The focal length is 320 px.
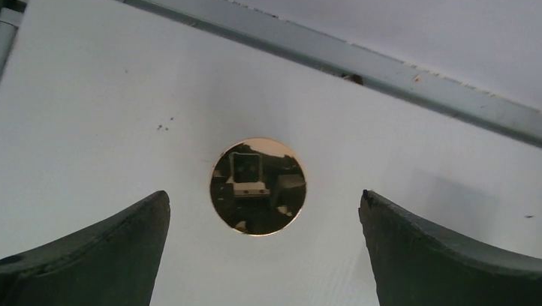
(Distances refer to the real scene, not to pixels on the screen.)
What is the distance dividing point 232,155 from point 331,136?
8.6 centimetres

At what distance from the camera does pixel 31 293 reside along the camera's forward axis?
0.201 ft

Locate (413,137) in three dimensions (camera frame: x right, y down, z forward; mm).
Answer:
(104, -11, 237)

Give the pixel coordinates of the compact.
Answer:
(258, 186)

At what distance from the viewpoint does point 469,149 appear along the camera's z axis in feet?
0.794

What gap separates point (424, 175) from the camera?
0.237m

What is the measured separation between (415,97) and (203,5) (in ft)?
0.556

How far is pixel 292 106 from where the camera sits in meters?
0.228

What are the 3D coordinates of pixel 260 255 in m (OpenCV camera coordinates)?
(-0.008, 0.071, 0.222)

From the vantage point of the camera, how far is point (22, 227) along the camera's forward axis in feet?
0.677

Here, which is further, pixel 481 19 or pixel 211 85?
pixel 211 85

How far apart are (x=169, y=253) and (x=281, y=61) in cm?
15.3

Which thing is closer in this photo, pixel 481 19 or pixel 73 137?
pixel 481 19

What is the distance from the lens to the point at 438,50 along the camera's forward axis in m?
0.217

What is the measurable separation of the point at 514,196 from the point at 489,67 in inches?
4.05

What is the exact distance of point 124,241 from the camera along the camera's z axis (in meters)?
0.101

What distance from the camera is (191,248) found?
21.8 centimetres

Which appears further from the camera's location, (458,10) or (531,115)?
(531,115)
